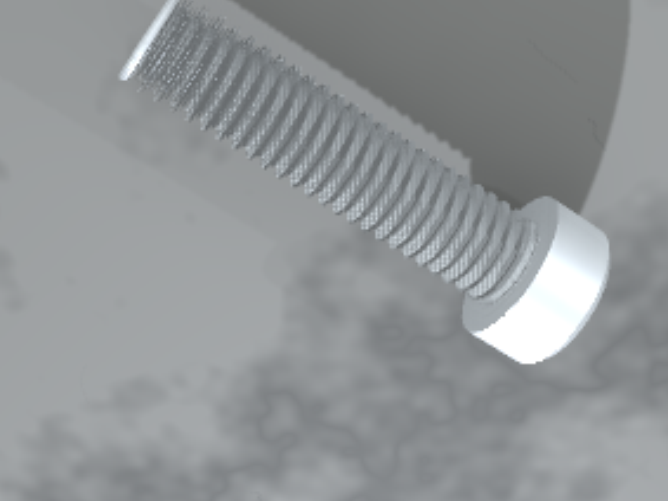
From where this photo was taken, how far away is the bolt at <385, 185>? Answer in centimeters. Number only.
21.0
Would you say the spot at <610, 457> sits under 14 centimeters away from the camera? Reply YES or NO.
NO
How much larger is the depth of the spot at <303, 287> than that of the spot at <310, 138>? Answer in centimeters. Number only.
4.2
